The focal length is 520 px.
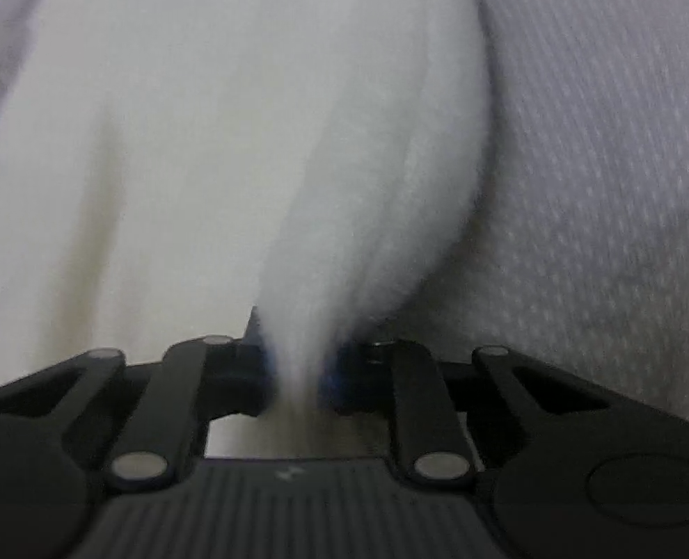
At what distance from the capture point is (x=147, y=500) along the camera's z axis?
5.6cm

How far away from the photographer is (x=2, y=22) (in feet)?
2.000

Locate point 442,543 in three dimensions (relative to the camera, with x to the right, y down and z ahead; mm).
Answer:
(12, 31, 53)

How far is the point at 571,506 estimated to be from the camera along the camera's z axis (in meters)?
0.054

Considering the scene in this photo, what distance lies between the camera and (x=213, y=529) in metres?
0.053

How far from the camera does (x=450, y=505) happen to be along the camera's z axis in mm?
59

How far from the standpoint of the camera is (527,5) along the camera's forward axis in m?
0.154

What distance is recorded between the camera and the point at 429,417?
7.6 centimetres

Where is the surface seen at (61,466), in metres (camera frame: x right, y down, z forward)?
(-0.035, 0.025, 0.056)

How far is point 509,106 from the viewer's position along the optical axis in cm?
15.7

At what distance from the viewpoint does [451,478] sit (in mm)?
62

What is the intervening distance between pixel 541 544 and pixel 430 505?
1.5 cm

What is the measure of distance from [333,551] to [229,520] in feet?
0.042

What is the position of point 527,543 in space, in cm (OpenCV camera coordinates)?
(2.1, 3.0, 5.0)
